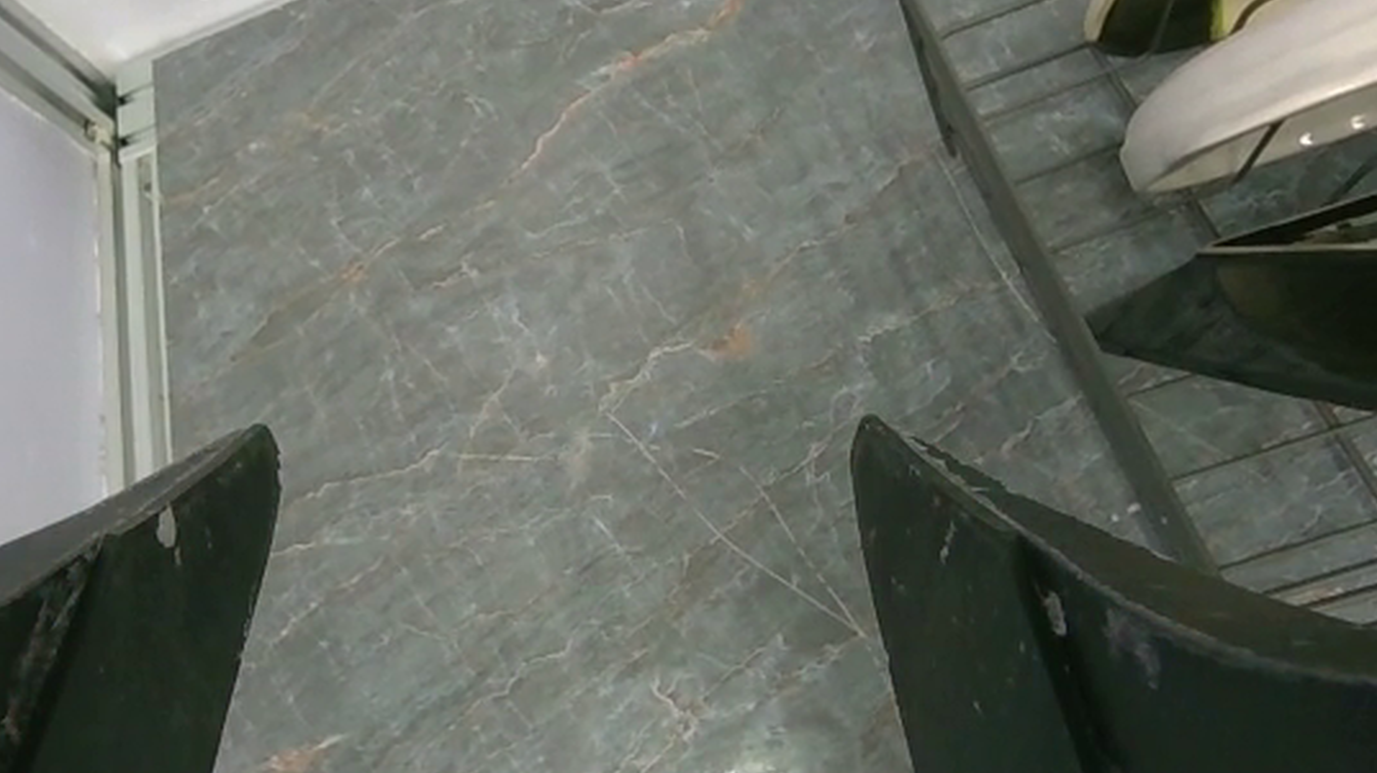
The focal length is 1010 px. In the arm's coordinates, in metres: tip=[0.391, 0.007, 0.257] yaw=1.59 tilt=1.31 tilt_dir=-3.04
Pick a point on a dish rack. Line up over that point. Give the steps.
Dish rack: at (1254, 484)
Going straight down, the gripper lands at: (779, 638)
Error right in the picture ≈ 0.163 m
Error up in the picture ≈ 0.043 m
Picture right, in the arm's axes = (cos(yaw), sin(yaw)) = (cos(1.59), sin(1.59)) = (-0.019, 1.000)
Picture up, in the arm's axes = (-sin(yaw), cos(yaw)) = (-1.000, -0.019)
Move = error right × picture right + error up × picture up = 0.163 × (-0.019, 1.000) + 0.043 × (-1.000, -0.019) = (-0.046, 0.162) m
New position = tip + move = (0.391, 0.007) + (-0.046, 0.162) = (0.345, 0.169) m
Length of the move = √((-0.046)² + 0.162²) = 0.168 m
Lined up to begin with (within 0.02 m)? 0.168 ≥ 0.02, so no
